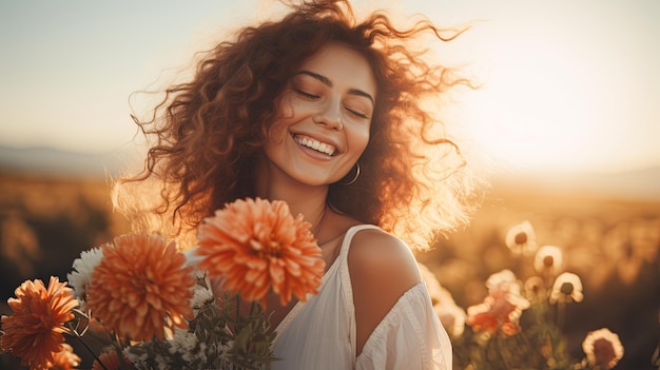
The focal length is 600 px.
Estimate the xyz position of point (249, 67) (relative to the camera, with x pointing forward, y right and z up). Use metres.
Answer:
(2.05, -0.28, 0.40)

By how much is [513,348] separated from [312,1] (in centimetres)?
160

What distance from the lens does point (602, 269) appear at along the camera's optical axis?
14.4ft

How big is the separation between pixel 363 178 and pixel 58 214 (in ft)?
18.0

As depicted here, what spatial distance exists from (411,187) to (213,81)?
0.86 m

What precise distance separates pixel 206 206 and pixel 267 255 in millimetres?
1384

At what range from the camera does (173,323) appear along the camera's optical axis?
3.40ft

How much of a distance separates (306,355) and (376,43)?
42.5 inches

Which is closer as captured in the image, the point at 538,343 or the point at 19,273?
the point at 538,343

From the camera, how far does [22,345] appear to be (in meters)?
1.18

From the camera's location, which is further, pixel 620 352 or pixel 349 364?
pixel 620 352

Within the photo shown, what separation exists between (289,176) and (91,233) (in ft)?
16.3

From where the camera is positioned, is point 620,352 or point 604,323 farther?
point 604,323

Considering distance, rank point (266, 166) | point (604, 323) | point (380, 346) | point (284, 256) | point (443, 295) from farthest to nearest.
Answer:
point (604, 323) → point (443, 295) → point (266, 166) → point (380, 346) → point (284, 256)

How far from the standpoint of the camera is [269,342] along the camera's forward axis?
1067 mm

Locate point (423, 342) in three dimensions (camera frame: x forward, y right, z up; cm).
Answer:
(166, 26, -44)

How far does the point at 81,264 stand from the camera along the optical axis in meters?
1.15

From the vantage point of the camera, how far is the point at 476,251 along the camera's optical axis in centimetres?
501

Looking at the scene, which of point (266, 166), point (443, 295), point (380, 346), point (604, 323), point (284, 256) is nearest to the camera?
point (284, 256)

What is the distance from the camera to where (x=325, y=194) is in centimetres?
207

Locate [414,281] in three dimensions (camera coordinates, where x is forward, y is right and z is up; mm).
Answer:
(1775, 253, -289)

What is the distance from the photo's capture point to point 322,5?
2.10m

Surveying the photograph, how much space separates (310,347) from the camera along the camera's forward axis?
168 cm
